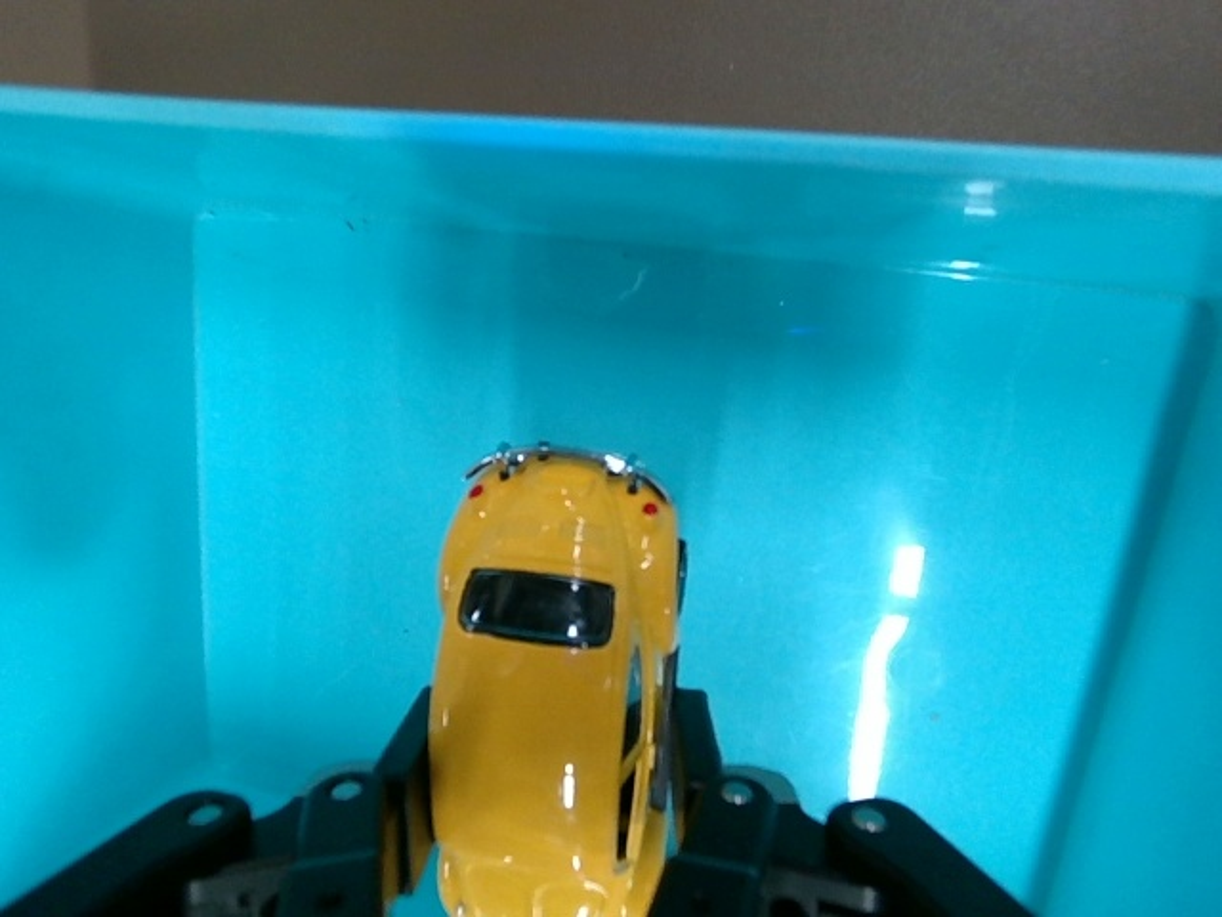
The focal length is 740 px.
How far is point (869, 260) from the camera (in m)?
0.190
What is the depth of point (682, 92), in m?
0.195
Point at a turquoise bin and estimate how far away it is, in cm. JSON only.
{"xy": [913, 373], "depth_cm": 19.5}
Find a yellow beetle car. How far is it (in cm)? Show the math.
Position in the image: (562, 558)
Endpoints: (435, 676), (670, 690)
Size in pixels = sqrt((670 - 435)^2 + (690 - 676)^2) = 235 px
Actual size: about 4.4 cm
Depth = focal length * actual size / size in pixels = 740 * 4.4 / 235 = 13.9 cm
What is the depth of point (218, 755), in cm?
28.6
